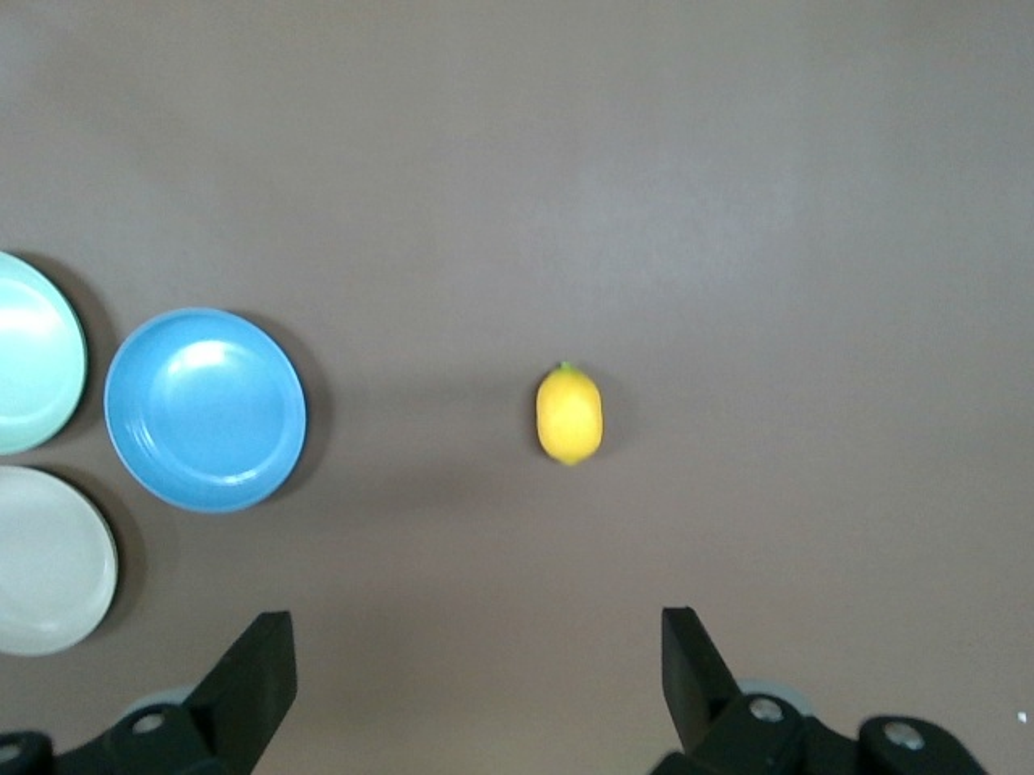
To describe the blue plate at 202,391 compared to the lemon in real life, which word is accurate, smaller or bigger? Bigger
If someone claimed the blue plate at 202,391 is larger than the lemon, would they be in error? No
